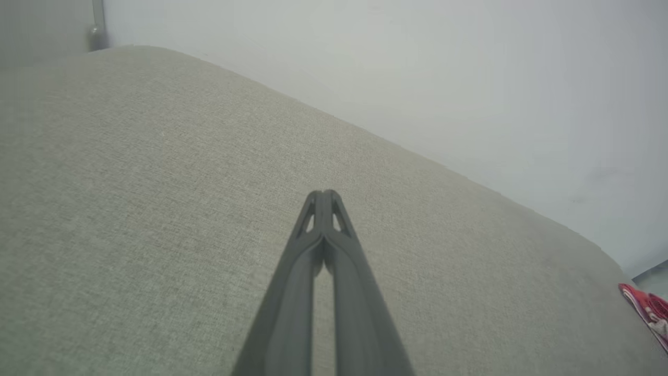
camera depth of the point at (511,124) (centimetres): 63.8
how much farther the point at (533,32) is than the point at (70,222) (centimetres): 36.1
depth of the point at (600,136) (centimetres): 62.2
